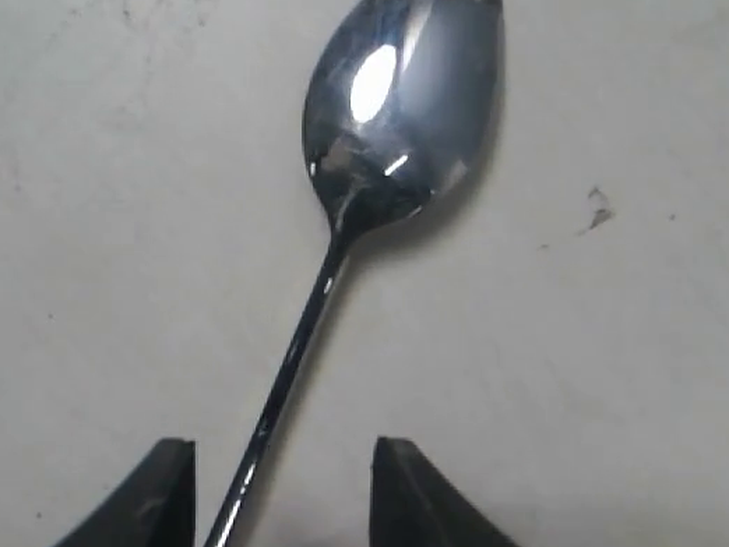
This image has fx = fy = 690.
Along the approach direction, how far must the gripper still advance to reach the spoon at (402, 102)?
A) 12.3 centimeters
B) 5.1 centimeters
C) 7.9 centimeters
B
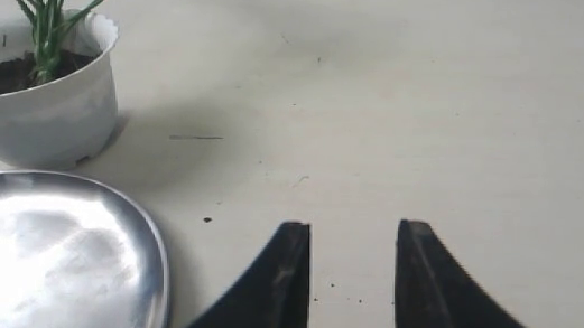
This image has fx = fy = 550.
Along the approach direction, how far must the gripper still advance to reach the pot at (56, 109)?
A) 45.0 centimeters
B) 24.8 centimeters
B
